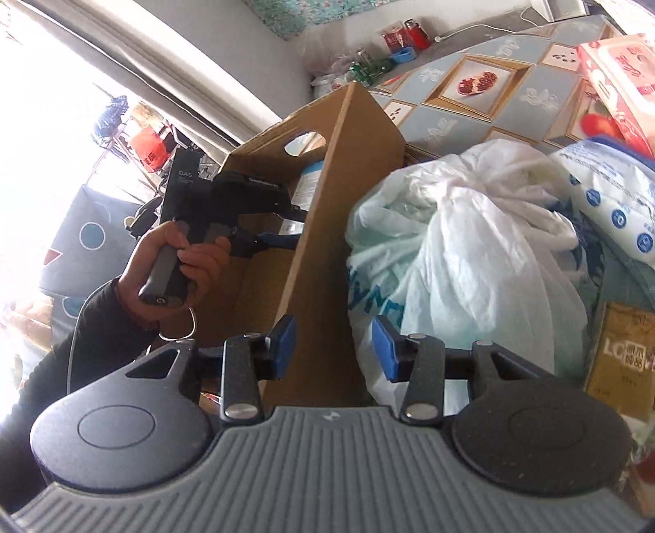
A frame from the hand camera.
Point <390, 249> has a depth from the camera of 0.22 m.
From the look of it, point <181, 158> is 0.31 m from the camera.
The distance from the camera to point <211, 58> is 1.21 m.
From where the picture was taken, point <84, 280> is about 1.76 m away.
Of point <102, 136> and point <115, 208>, the one in front from the camera's view is point <102, 136>.
From the viewpoint of this photo, point <345, 58> is 1.57 m away.
